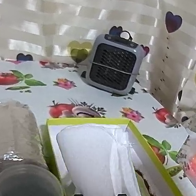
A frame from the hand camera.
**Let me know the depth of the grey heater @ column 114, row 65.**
0.500 m

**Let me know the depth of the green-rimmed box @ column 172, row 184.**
0.269 m

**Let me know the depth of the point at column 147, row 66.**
0.707 m

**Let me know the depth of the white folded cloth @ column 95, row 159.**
0.122 m

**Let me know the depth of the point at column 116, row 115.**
0.451 m

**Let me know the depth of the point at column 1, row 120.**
0.245 m

